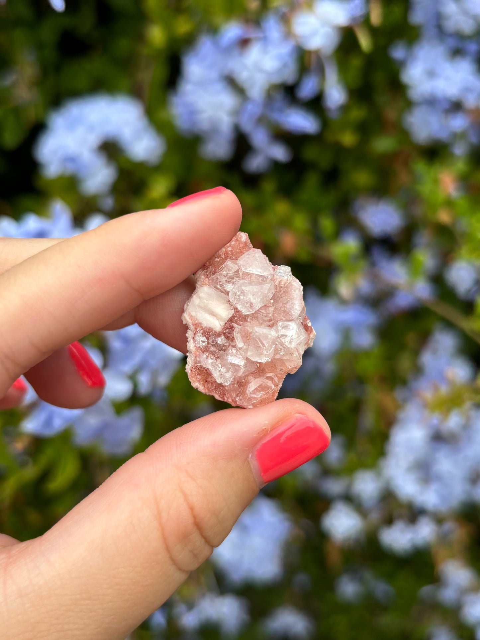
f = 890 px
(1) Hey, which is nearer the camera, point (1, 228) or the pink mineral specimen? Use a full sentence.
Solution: Point (1, 228) and the pink mineral specimen differ in depth, and the closer of them is the pink mineral specimen.
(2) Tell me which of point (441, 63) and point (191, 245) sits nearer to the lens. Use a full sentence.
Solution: Of point (441, 63) and point (191, 245), the lower depth value goes to point (191, 245).
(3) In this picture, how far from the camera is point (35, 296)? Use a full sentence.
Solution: The camera is separated from point (35, 296) by 5.6 in.
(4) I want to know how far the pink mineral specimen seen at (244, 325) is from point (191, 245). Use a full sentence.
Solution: Taking depth into account, the pink mineral specimen seen at (244, 325) and point (191, 245) are 0.7 in apart.
